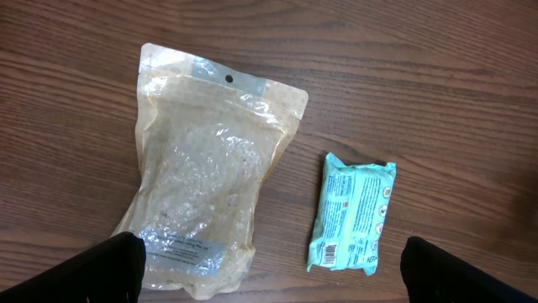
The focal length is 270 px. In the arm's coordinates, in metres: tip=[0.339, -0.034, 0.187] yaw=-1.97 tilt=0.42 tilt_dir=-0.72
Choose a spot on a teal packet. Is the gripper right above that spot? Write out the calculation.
Teal packet: pixel (357, 184)
Spot straight below the gripper: (243, 179)
Offset right in the picture ~ 0.114 m
Offset up in the picture ~ -0.008 m
Picture right, in the arm's axes = (cos(yaw), sin(yaw)) = (cos(-1.97), sin(-1.97)) = (-0.389, -0.921)
Picture up, in the arm's axes = (-sin(yaw), cos(yaw)) = (0.921, -0.389)
Move = offset right * picture right + offset up * picture up = 0.114 * (-0.389, -0.921) + (-0.008) * (0.921, -0.389) = (-0.052, -0.102) m
Target = tip + move = (0.339, -0.034) + (-0.052, -0.102) = (0.287, -0.136) m
Distance to move = sqrt((-0.052)**2 + (-0.102)**2) = 0.114 m
Lined up (within 0.02 m)? 0.114 >= 0.02, so no
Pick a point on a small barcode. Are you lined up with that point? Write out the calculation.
Small barcode: pixel (329, 257)
Spot straight below the gripper: (243, 179)
Offset right in the picture ~ 0.092 m
Offset up in the picture ~ -0.088 m
Picture right, in the arm's axes = (cos(yaw), sin(yaw)) = (cos(-1.97), sin(-1.97)) = (-0.389, -0.921)
Picture up, in the arm's axes = (-sin(yaw), cos(yaw)) = (0.921, -0.389)
Move = offset right * picture right + offset up * picture up = 0.092 * (-0.389, -0.921) + (-0.088) * (0.921, -0.389) = (-0.117, -0.051) m
Target = tip + move = (0.339, -0.034) + (-0.117, -0.051) = (0.222, -0.085) m
Distance to move = sqrt((-0.117)**2 + (-0.051)**2) = 0.128 m
Lined up (within 0.02 m)? 0.128 >= 0.02, so no
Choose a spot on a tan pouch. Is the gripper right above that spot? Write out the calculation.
Tan pouch: pixel (219, 114)
Spot straight below the gripper: (243, 179)
Offset right in the picture ~ -0.023 m
Offset up in the picture ~ 0.059 m
Picture right, in the arm's axes = (cos(yaw), sin(yaw)) = (cos(-1.97), sin(-1.97)) = (-0.389, -0.921)
Picture up, in the arm's axes = (-sin(yaw), cos(yaw)) = (0.921, -0.389)
Move = offset right * picture right + offset up * picture up = -0.023 * (-0.389, -0.921) + 0.059 * (0.921, -0.389) = (0.063, -0.002) m
Target = tip + move = (0.339, -0.034) + (0.063, -0.002) = (0.402, -0.036) m
Distance to move = sqrt(0.063**2 + (-0.002)**2) = 0.063 m
Lined up (within 0.02 m)? 0.063 >= 0.02, so no
